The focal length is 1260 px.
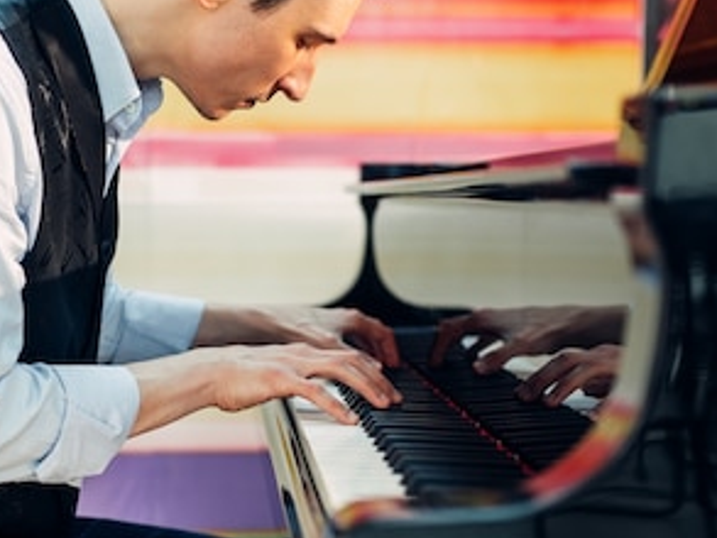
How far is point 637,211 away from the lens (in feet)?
3.02

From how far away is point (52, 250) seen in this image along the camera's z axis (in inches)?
51.3

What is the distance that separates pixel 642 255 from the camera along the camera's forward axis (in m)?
0.91

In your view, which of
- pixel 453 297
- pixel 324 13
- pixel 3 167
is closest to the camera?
pixel 3 167

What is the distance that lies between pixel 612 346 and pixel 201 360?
422mm

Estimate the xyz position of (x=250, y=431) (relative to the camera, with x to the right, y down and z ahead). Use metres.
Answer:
(-0.24, 0.36, 2.74)

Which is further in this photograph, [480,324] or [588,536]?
[480,324]

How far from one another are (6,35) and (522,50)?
164cm

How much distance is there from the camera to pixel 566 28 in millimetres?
2718

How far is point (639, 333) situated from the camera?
916 millimetres

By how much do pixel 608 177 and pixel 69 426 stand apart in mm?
564

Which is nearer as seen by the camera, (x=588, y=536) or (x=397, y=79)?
(x=588, y=536)

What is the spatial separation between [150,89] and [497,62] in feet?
4.30

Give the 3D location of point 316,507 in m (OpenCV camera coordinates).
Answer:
(-0.04, 0.21, 1.09)

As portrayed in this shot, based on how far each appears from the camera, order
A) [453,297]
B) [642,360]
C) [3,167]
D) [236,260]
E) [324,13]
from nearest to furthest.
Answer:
1. [642,360]
2. [3,167]
3. [324,13]
4. [453,297]
5. [236,260]

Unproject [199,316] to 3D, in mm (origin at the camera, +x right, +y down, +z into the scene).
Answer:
(-239, 72, 1884)

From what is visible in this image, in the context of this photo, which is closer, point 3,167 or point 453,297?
point 3,167

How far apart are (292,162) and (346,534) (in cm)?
184

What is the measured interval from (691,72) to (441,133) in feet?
2.07

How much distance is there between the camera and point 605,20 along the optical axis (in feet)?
8.93

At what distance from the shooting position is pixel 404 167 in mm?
1945

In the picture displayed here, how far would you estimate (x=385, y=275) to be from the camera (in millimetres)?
1921

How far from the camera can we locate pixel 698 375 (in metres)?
1.00
